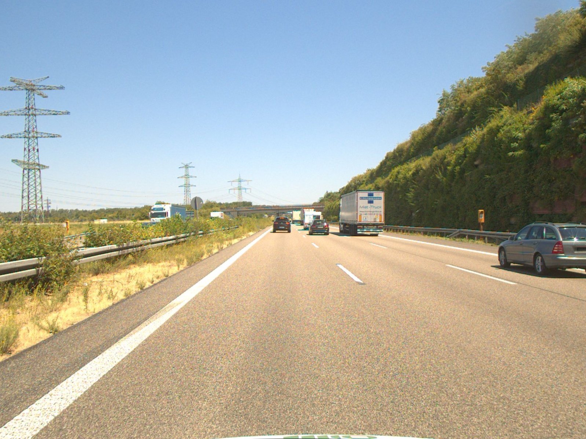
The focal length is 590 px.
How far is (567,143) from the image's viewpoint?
34484 mm

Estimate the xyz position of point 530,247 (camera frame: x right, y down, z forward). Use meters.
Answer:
(7.01, 0.80, 17.37)

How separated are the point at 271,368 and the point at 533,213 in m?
36.3

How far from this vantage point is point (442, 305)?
1051 centimetres

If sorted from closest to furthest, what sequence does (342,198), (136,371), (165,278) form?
1. (136,371)
2. (165,278)
3. (342,198)

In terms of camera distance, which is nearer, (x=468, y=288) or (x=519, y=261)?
(x=468, y=288)

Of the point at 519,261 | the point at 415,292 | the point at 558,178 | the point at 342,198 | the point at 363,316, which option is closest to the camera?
the point at 363,316

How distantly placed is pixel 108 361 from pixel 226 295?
18.2 ft

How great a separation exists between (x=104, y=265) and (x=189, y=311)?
6.88m

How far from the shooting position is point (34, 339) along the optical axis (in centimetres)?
739

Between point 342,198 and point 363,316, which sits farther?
point 342,198

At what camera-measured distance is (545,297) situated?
1176 cm

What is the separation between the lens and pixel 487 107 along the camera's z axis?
2598 inches

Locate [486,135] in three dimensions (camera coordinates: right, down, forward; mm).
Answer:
(15792, -6542, 48071)

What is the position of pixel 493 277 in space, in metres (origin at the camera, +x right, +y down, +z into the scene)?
(5.34, 1.48, 15.73)

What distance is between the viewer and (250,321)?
885 cm

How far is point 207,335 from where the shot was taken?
308 inches

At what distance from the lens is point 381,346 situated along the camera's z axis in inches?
283

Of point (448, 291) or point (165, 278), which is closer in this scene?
point (448, 291)

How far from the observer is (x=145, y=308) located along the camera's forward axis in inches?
398

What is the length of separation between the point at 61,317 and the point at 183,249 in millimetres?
16014

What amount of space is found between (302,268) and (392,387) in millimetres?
13104

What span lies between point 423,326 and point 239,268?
402 inches
